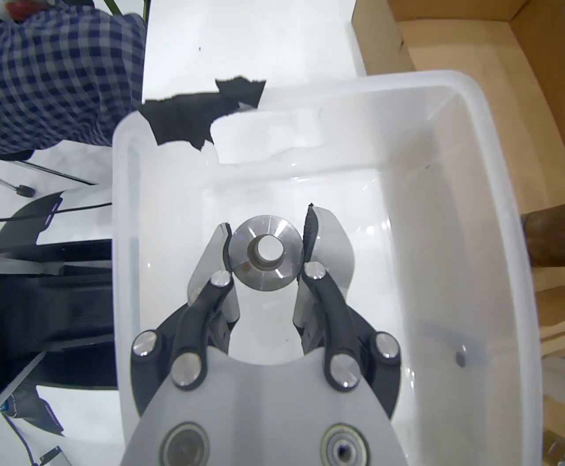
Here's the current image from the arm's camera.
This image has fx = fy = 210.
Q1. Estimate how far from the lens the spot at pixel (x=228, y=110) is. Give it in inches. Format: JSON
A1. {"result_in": 4.3}

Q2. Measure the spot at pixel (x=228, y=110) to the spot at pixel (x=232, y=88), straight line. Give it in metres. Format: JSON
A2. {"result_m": 0.011}

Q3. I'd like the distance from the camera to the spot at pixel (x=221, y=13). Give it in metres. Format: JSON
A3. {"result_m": 0.239}

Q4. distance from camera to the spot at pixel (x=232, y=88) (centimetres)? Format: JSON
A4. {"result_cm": 10.1}

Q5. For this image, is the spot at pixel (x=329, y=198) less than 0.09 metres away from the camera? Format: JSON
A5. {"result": false}

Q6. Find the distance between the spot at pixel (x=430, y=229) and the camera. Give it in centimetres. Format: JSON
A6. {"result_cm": 14.2}

